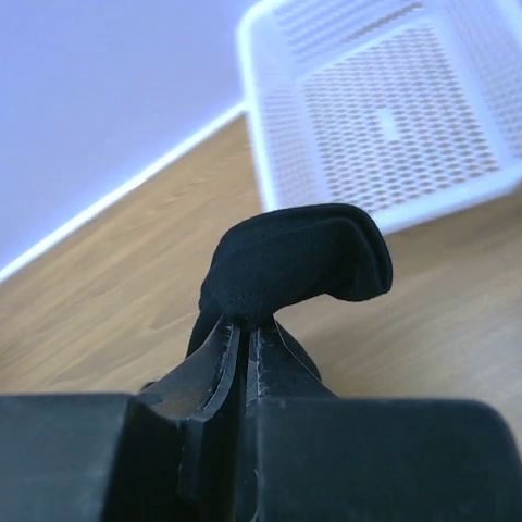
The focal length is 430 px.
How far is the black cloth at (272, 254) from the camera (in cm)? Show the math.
Actual span ≈ 3.2 cm
Edge pixels: (260, 216), (288, 305)
Span in pixels = sqrt((288 - 260)^2 + (305 - 216)^2) = 93 px
Distance from the camera = focal length * actual span / span in pixels = 430 * 3.2 / 93 = 14.8 cm
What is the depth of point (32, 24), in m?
0.463
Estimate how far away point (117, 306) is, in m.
0.600
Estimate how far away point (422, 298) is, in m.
0.422
